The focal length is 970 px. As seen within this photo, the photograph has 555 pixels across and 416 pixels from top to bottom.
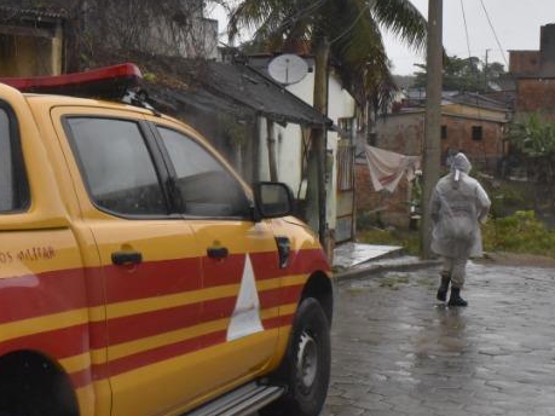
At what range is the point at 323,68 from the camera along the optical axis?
19.9 m

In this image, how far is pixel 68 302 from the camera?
11.2 ft

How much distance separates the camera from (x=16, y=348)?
10.0 feet

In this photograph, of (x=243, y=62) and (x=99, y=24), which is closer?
(x=99, y=24)

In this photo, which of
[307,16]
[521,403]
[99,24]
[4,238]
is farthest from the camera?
[307,16]

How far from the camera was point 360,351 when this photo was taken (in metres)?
8.82

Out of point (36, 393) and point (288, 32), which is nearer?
point (36, 393)

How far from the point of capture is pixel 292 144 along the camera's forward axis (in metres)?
19.7

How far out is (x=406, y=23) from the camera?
21181mm

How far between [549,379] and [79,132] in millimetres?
5224

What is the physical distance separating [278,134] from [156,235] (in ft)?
47.1

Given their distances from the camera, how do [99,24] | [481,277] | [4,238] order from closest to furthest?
[4,238], [99,24], [481,277]

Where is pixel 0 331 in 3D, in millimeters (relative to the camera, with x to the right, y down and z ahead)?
(-867, 392, 2972)

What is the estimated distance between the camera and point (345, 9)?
19.9m

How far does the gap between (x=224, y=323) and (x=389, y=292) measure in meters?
8.93

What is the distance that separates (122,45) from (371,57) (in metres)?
9.24

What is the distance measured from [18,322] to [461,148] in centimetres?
4351

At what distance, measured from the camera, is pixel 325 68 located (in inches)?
785

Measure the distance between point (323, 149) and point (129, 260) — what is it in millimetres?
17217

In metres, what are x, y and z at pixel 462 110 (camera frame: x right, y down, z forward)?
(8.09, -4.39, 45.18)

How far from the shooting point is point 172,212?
441 centimetres

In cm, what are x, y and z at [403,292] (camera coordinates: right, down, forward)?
(163, 111, 1346)

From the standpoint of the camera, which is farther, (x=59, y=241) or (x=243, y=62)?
(x=243, y=62)
